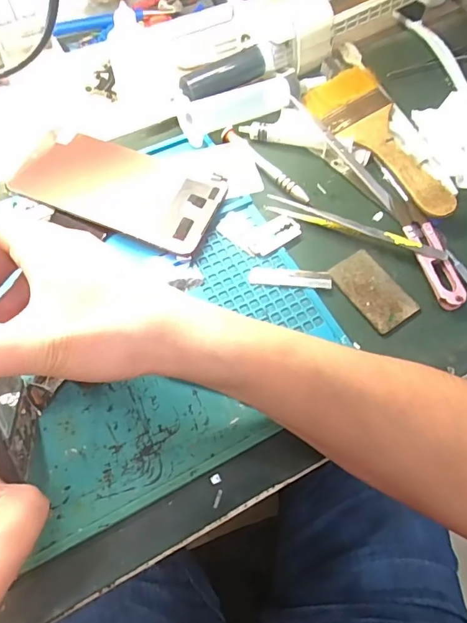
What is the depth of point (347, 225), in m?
0.329
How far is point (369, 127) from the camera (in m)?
0.355
